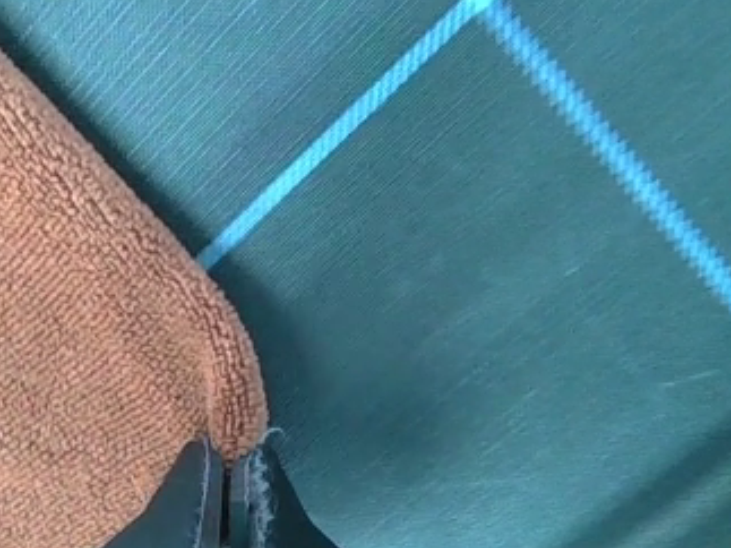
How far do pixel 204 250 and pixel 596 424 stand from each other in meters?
0.072

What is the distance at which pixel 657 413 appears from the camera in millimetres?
153

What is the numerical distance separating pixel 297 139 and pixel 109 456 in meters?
0.061

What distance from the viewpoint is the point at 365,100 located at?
0.138 metres

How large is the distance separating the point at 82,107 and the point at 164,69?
0.014 m

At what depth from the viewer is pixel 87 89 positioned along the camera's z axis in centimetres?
13.5

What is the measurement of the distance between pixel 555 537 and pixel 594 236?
0.177ft

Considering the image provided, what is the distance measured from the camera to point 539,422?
153mm

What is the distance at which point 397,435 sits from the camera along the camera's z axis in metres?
0.152

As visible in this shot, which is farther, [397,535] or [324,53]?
[397,535]

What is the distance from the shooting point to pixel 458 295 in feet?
0.480

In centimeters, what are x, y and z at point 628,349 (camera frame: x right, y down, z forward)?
(4.2, 1.3, 15.0)

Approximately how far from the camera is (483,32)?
136 mm

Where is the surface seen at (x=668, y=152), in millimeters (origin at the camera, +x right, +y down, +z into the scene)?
(45, -18, 142)

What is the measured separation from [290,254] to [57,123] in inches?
1.63

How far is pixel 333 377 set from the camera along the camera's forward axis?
14.9 cm

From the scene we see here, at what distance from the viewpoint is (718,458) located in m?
0.156

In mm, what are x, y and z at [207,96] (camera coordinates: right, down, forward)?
(-24, -27, 136)

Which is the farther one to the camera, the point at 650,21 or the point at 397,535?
the point at 397,535

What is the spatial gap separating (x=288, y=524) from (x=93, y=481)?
0.057 meters
